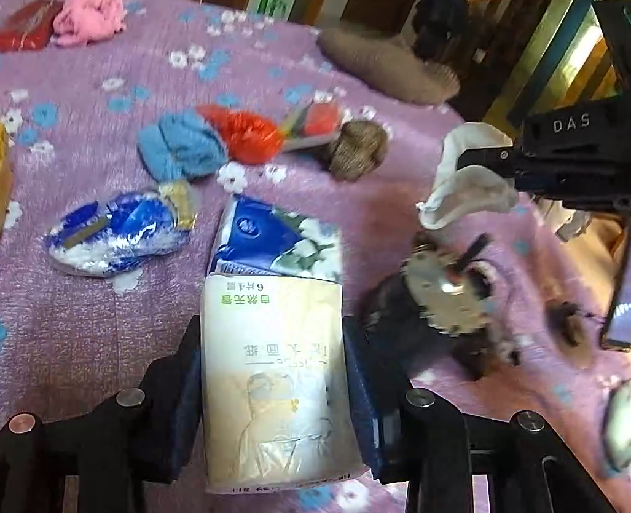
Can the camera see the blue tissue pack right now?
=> yes
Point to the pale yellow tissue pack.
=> column 277, row 381
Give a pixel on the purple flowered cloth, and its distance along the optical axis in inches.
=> column 123, row 307, 6.8 inches
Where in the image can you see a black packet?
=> not in the image
